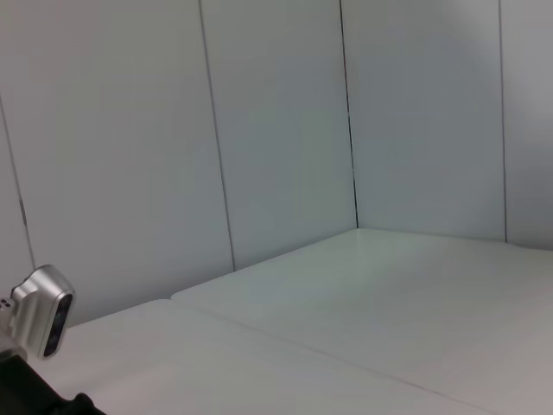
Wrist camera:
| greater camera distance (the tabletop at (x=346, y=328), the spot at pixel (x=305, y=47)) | The spot at pixel (x=305, y=47). |
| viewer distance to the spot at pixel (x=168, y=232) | 1061 mm. |
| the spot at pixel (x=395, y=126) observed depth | 1238 mm. |
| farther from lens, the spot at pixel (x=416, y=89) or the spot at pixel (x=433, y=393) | The spot at pixel (x=416, y=89). |
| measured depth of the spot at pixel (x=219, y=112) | 1103 mm. |
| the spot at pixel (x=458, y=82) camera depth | 1102 mm. |
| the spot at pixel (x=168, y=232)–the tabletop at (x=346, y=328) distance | 452 mm. |
